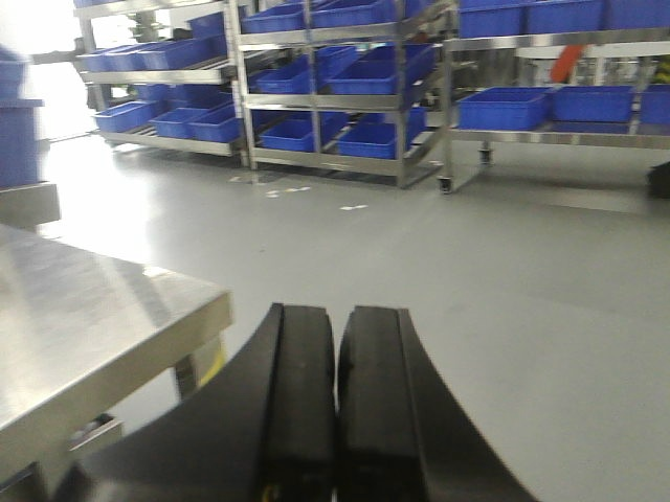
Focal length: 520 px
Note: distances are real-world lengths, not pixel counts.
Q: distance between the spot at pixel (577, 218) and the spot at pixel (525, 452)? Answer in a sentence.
Measured in 3D, the distance from the spot at pixel (577, 218) to the spot at pixel (525, 452) is 1546 mm.
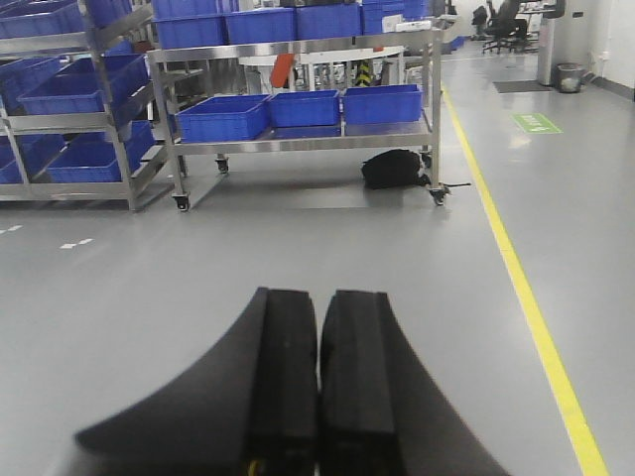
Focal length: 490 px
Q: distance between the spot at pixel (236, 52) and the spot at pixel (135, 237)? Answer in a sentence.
Measured in 3D, the distance from the spot at pixel (236, 52) to the spot at pixel (135, 237) is 1018 mm.
